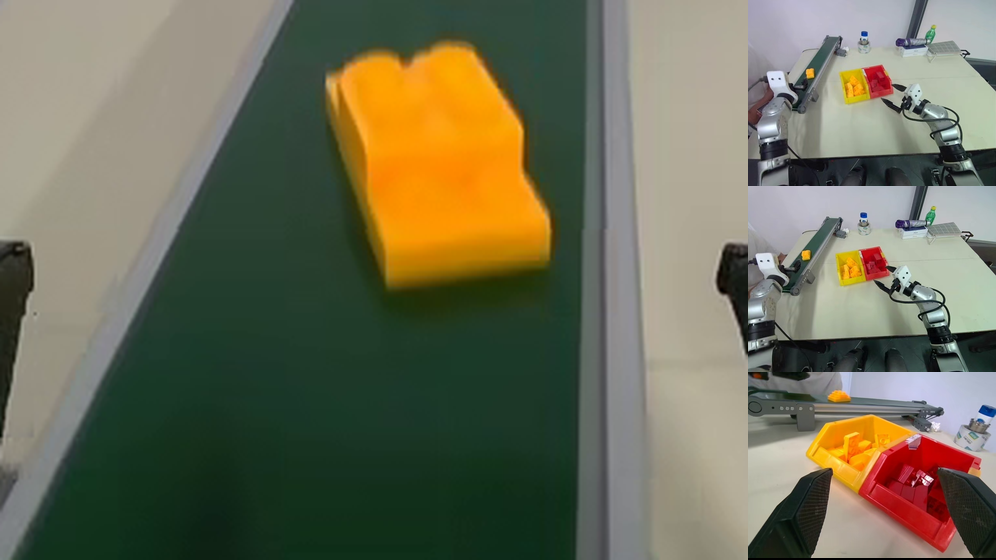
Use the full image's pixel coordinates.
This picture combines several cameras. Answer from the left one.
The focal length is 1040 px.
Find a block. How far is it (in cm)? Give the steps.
Position in the image: (436, 160)
Opposite edges: (352, 191), (524, 141)
Span in the image = √((524 - 352)² + (191 - 141)²) = 179 px
Physical span ≈ 3.2 cm
Distance from the camera = focal length × physical span / span in the image = 1040 × 3.2 / 179 = 18.6 cm
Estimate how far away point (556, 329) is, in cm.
16.7
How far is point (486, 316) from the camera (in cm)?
17.0
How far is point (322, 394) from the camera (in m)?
0.161
